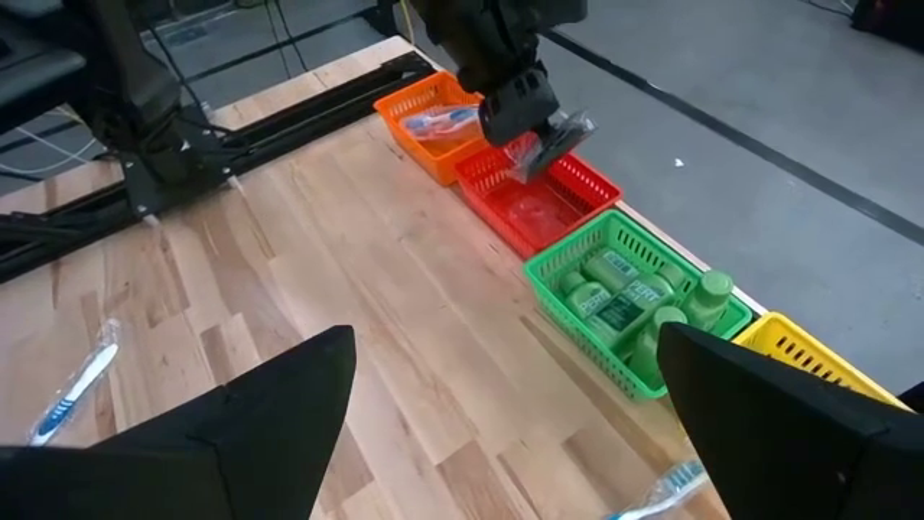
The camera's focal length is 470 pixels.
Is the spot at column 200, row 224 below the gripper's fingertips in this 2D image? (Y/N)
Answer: N
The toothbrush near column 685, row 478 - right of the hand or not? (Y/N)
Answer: Y
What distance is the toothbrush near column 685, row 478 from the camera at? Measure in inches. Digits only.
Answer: 13.1
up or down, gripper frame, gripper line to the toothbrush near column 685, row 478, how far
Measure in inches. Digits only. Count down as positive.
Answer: +8.2
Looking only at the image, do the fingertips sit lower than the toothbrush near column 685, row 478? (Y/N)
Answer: N
